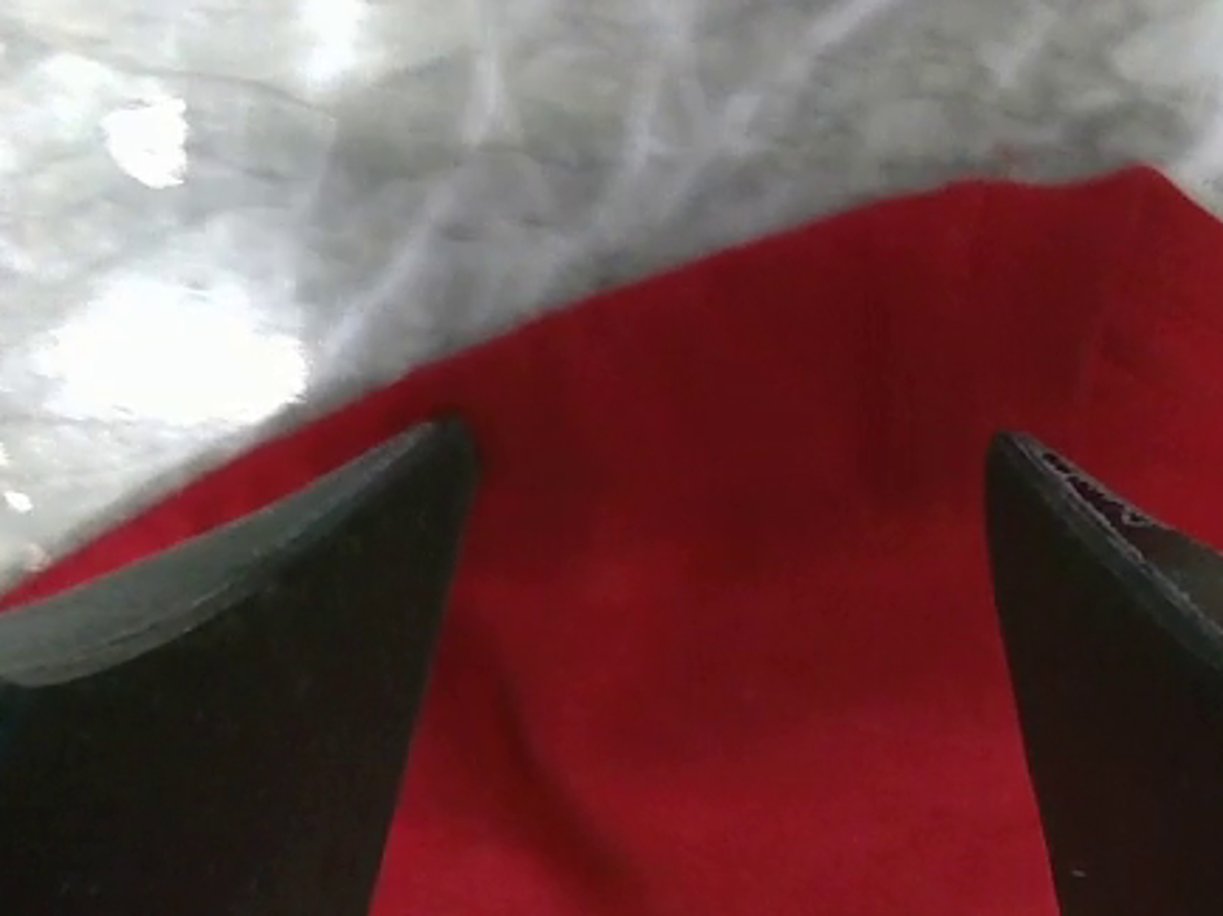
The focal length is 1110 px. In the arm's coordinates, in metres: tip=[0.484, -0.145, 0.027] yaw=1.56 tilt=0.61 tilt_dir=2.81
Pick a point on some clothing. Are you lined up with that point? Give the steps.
Clothing: at (717, 756)
Spot straight below the gripper: (713, 431)
Gap right in the picture ≈ 0.000 m
Gap up in the picture ≈ -0.054 m
Picture right, in the arm's axes = (cos(yaw), sin(yaw)) = (cos(1.56), sin(1.56)) = (0.011, 1.000)
Picture up, in the arm's axes = (-sin(yaw), cos(yaw)) = (-1.000, 0.011)
Move = gap right × picture right + gap up × picture up = 0.000 × (0.011, 1.000) + (-0.054) × (-1.000, 0.011) = (0.054, -0.001) m
New position = tip + move = (0.484, -0.145) + (0.054, -0.001) = (0.538, -0.146) m
Length of the move = √(0.054² + (-0.001)²) = 0.054 m
Lined up (within 0.02 m)? 0.054 ≥ 0.02, so no
